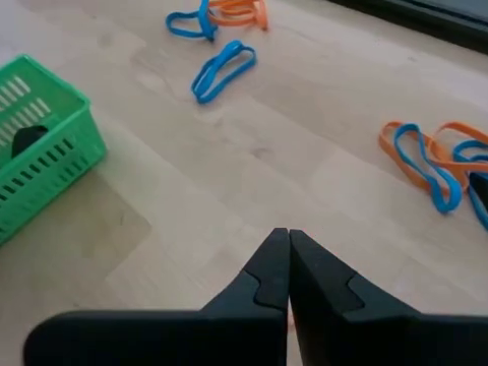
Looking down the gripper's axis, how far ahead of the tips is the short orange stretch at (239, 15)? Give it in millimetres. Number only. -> 311
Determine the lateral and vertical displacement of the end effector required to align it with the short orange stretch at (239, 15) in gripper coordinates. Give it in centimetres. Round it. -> 4 left and 10 up
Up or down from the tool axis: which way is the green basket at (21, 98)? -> up
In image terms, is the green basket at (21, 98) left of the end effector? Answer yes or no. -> yes
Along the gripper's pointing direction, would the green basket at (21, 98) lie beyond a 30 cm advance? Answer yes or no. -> no
